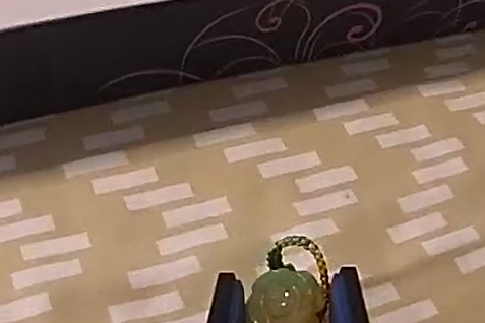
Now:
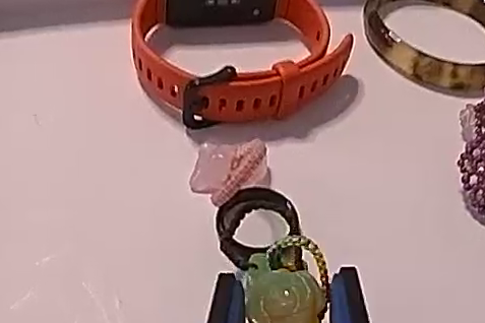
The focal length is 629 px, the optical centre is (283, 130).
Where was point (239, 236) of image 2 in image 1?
out of view
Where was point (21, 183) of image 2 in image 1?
out of view
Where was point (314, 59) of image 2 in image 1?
out of view
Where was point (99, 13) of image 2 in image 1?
out of view
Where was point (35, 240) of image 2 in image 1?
out of view
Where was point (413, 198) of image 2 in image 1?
out of view
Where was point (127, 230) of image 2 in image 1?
out of view
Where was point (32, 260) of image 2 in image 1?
out of view
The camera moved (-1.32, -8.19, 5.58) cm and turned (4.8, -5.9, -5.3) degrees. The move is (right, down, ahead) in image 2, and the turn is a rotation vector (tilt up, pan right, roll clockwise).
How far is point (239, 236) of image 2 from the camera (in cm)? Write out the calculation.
Match in image 1: out of view, so can't triangulate
Estimated depth ≈ 16.8 cm
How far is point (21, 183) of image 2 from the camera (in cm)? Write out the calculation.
Match in image 1: out of view, so can't triangulate
Estimated depth ≈ 16.9 cm
